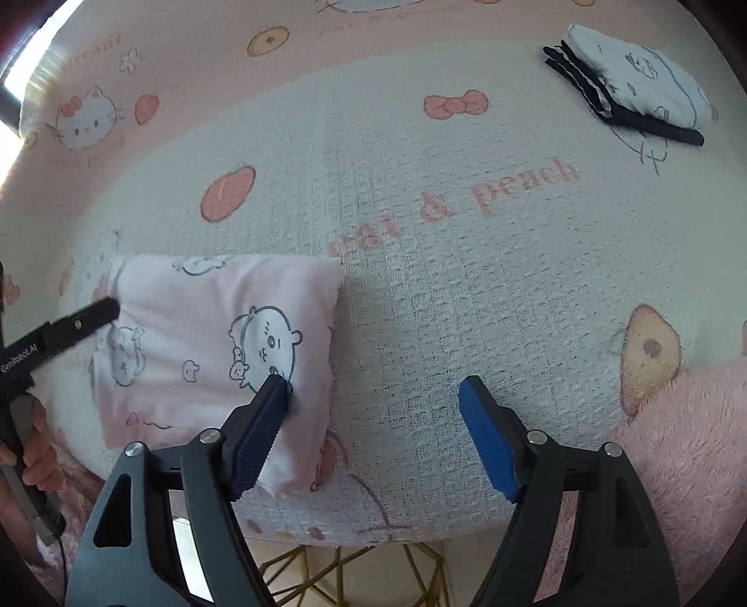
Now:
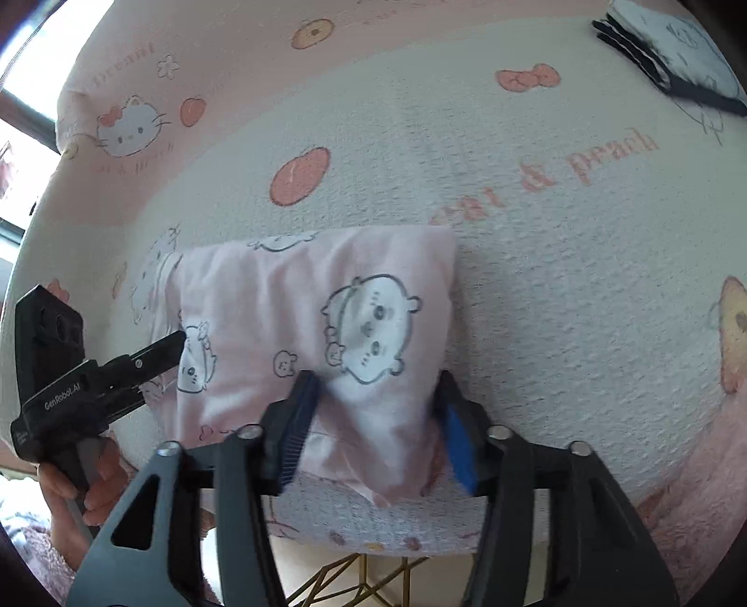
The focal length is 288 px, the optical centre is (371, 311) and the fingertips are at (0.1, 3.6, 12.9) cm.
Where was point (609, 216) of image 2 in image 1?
[507, 247]
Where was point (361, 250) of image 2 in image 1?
[258, 281]
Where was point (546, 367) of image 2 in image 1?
[429, 384]
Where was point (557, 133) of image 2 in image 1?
[469, 162]
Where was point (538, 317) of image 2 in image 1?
[420, 339]
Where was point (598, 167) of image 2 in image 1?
[504, 198]
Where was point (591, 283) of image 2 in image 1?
[477, 310]
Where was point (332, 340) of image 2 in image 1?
[238, 358]
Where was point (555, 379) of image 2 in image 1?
[437, 395]
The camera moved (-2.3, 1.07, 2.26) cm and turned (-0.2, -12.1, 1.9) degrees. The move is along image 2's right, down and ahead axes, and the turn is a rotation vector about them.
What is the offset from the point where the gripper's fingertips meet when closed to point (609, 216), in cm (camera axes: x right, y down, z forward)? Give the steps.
In image 1: (507, 247)
Lens distortion: too large to triangulate
Depth ≈ 11.2 cm
Right of the camera ≈ 13.2 cm
Down from the camera ≈ -5.3 cm
Offset = (right, down, depth) − fingertips = (13.2, -5.3, 11.2) − (0.1, 3.6, 12.9) = (13.1, -8.9, -1.7) cm
Is that point where the fingertips would close? no
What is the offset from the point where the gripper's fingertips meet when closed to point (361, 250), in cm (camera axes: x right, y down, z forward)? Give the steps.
In image 1: (258, 281)
Lens distortion: too large to triangulate
Depth ≈ 12.0 cm
Right of the camera = (x − centre x) × depth / focal length = (361 − 371) × 12.0 / 288 = -0.4 cm
Down from the camera = (y − centre y) × depth / focal length = (250 − 311) × 12.0 / 288 = -2.5 cm
Offset = (right, down, depth) − fingertips = (-0.4, -2.5, 12.0) − (0.1, 3.6, 12.9) = (-0.5, -6.1, -0.9) cm
Is that point where the fingertips would close? no
